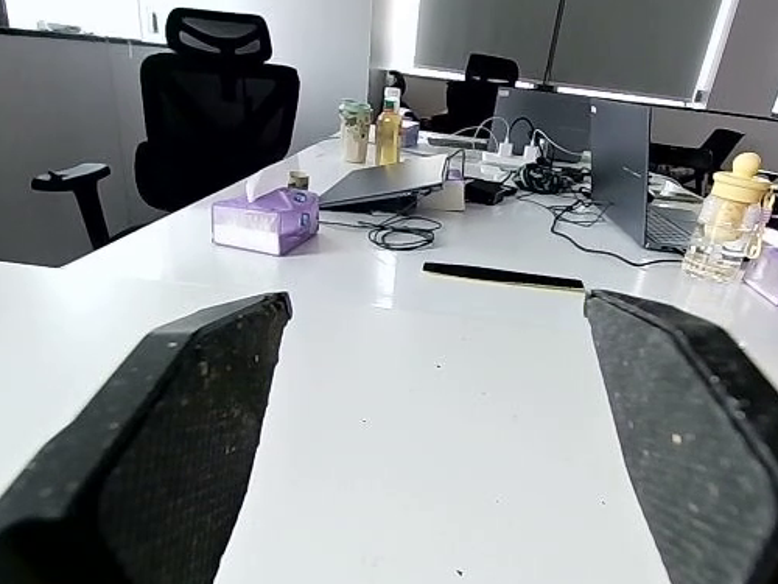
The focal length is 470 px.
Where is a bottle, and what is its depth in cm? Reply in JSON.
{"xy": [736, 211], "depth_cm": 66.8}
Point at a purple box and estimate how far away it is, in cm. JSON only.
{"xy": [273, 223], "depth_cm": 58.7}
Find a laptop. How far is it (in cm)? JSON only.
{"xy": [621, 125], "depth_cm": 85.5}
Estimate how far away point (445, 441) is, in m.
0.336
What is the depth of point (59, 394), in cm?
33.1
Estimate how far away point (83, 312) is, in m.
0.428
